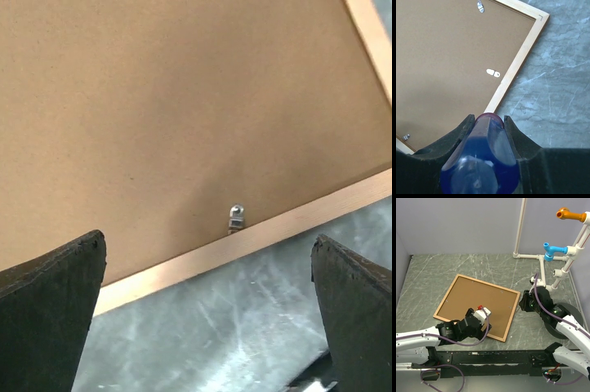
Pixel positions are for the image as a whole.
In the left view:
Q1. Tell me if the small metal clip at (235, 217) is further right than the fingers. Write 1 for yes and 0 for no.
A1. 1

